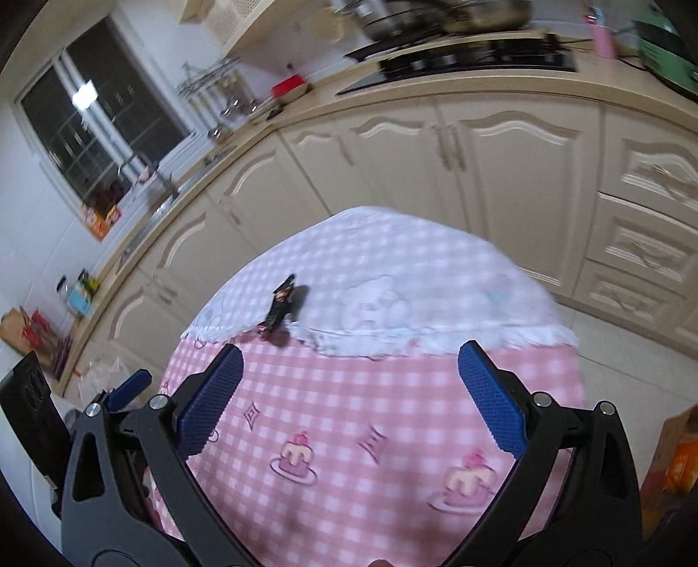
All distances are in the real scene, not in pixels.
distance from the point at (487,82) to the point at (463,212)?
44.5 centimeters.
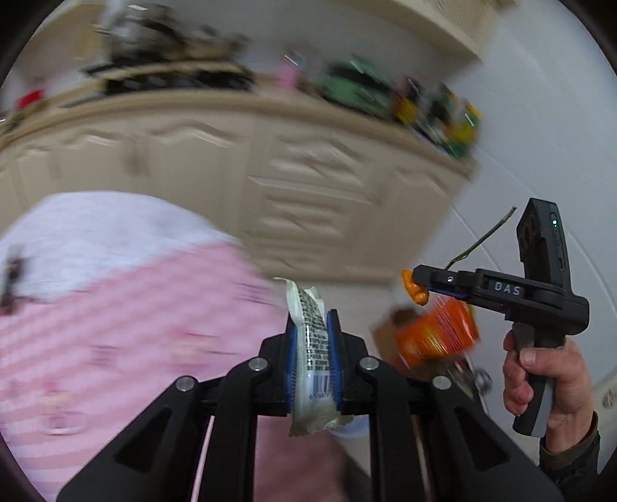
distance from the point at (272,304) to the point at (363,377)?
15.0 centimeters.
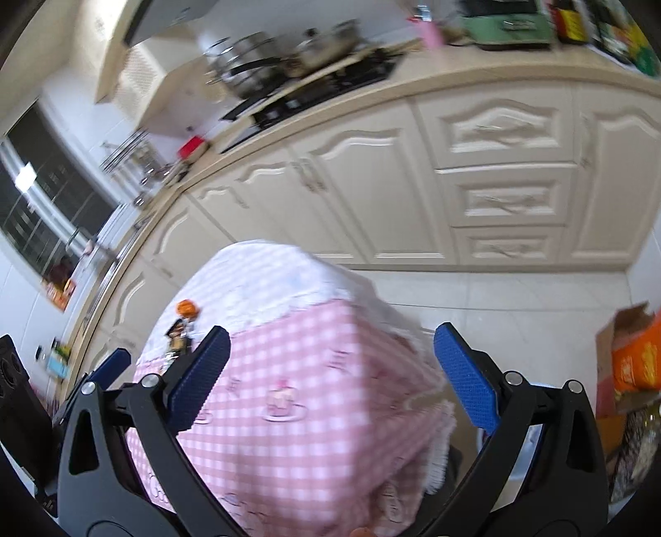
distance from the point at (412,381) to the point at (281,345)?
19.8 centimeters.
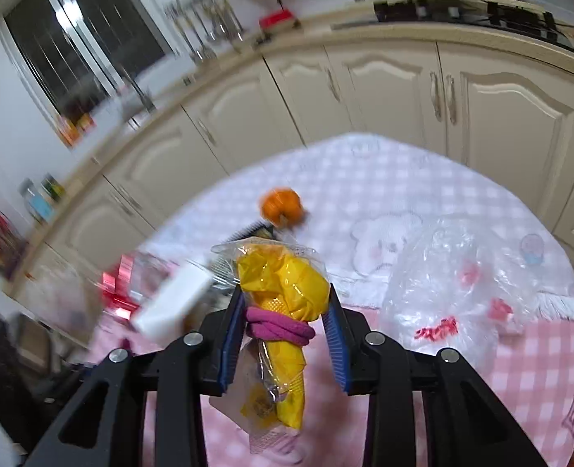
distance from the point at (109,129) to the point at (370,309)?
163.0 centimeters.
